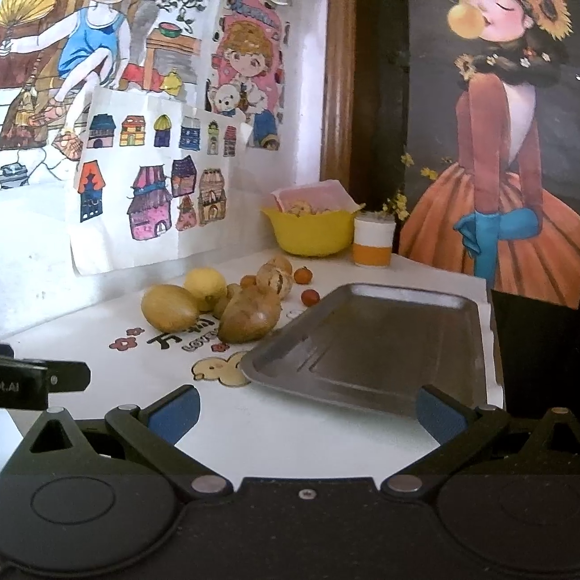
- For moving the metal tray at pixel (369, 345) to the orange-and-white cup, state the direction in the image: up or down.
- up
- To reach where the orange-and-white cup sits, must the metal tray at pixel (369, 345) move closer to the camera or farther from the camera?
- farther
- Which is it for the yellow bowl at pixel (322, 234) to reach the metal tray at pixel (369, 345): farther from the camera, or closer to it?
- closer
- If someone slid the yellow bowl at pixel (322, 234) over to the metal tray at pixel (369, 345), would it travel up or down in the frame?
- down
